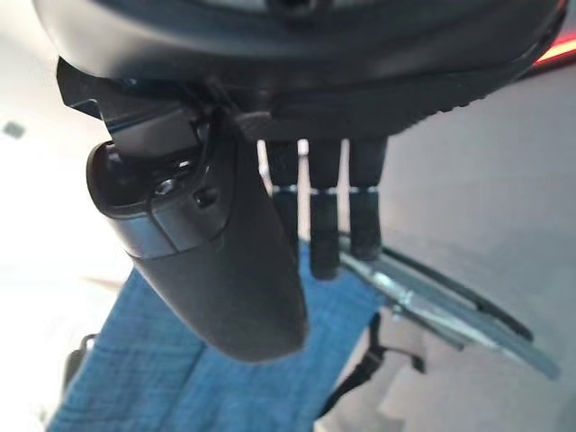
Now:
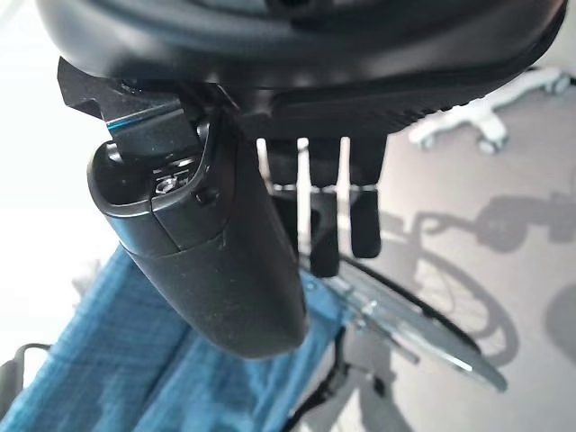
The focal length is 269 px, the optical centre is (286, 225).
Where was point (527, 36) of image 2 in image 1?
on the gripper
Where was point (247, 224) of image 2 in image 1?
on the gripper
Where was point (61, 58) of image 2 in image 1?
on the gripper
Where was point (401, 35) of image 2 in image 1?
on the gripper
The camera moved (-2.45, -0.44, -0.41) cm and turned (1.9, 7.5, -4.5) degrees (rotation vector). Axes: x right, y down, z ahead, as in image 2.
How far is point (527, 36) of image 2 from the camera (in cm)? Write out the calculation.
Match in image 1: it moves with the camera, so can't triangulate
Depth by eye ≈ 4.5 cm
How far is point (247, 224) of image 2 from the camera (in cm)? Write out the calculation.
Match in image 1: it moves with the camera, so can't triangulate
Depth by eye ≈ 6.5 cm
